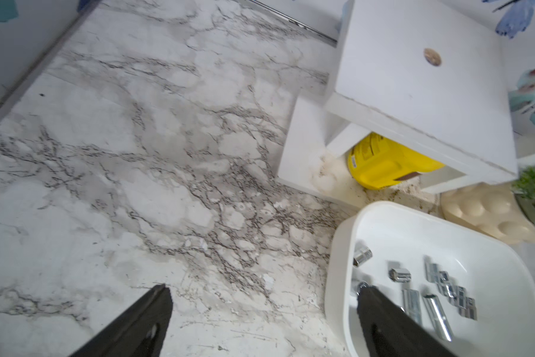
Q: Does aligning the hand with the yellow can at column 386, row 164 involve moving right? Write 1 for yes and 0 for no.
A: 1
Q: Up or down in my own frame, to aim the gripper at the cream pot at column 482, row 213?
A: Move down.
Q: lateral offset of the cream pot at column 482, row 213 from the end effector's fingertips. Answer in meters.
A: 0.279 meters right, roughly.
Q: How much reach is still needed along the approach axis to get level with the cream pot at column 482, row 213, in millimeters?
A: Roughly 147 millimeters.
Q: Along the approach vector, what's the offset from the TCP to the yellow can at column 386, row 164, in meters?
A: Approximately 0.148 meters.
